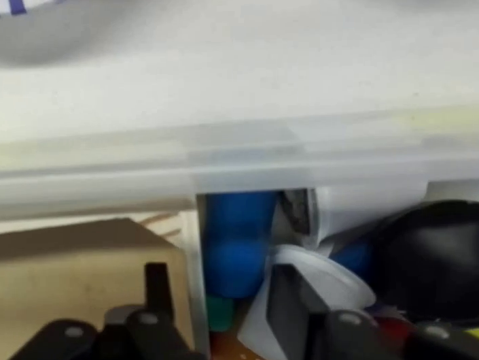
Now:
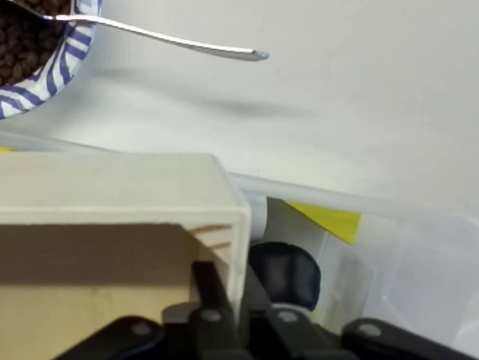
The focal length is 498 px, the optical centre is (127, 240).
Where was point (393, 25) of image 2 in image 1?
out of view
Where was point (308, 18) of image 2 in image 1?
out of view
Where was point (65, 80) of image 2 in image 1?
out of view
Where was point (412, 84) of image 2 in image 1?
out of view
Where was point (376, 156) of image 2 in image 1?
out of view
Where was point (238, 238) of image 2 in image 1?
moved
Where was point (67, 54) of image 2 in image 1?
out of view
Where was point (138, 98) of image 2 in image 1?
out of view
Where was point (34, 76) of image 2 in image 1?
out of view
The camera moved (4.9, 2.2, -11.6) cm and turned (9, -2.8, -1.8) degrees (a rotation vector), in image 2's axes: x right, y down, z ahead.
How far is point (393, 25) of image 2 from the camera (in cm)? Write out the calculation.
Same point in image 1: out of view, so can't triangulate
Depth by eye ~ 29.4 cm
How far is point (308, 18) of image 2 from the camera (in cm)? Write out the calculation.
Same point in image 1: out of view, so can't triangulate
Depth by eye ~ 29.7 cm
